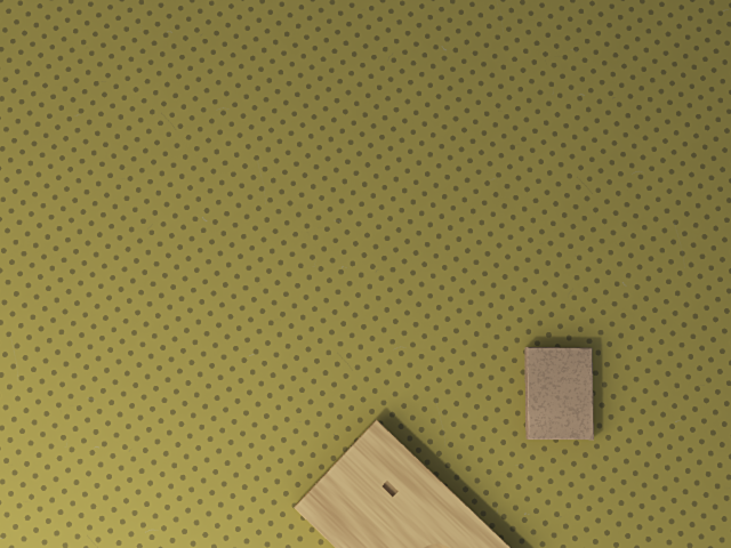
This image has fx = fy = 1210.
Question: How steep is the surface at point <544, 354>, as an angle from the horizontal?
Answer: 1°

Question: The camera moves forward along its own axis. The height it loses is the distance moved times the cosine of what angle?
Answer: 8°

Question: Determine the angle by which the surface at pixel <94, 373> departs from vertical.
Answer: 90°

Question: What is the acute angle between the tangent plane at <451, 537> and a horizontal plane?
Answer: 0°

